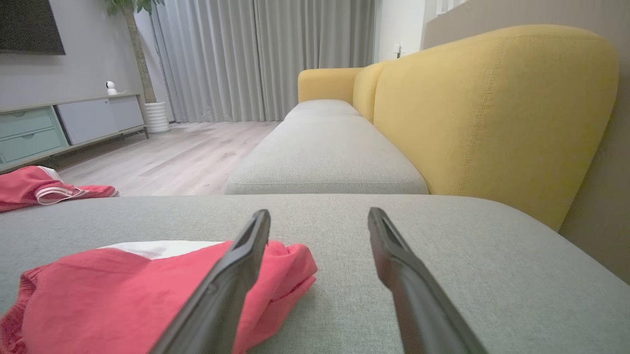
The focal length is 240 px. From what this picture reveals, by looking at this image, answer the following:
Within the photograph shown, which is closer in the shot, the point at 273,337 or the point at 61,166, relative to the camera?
the point at 273,337

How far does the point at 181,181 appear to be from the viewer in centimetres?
155.9

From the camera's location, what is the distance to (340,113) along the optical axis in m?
1.582

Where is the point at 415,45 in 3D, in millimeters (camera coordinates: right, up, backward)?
(705, 1063, -1678)

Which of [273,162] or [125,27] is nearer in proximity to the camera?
[273,162]

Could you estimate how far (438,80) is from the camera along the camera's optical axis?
63.7 centimetres

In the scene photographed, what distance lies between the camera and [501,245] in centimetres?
31.0

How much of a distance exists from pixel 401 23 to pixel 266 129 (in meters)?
1.844

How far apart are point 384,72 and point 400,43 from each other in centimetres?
97.2

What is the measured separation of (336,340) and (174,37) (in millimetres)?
4403

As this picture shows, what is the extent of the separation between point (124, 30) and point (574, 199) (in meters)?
4.146

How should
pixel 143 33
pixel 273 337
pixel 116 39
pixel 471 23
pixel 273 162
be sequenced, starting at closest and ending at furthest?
pixel 273 337, pixel 273 162, pixel 471 23, pixel 116 39, pixel 143 33

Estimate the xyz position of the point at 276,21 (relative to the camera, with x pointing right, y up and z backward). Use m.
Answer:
(-0.527, 2.369, -3.217)

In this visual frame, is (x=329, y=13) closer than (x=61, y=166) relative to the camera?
No

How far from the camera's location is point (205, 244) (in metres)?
0.267

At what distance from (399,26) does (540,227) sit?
7.581 ft

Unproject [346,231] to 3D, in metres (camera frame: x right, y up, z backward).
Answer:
(0.042, -0.048, -0.328)

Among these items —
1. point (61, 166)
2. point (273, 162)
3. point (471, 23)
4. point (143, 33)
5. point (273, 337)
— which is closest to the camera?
point (273, 337)

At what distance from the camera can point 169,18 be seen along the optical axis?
127.00 inches

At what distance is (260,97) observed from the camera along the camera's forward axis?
3642mm

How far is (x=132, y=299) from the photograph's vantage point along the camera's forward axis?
188 millimetres

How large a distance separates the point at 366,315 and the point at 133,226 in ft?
1.138

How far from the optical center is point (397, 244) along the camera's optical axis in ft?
0.283
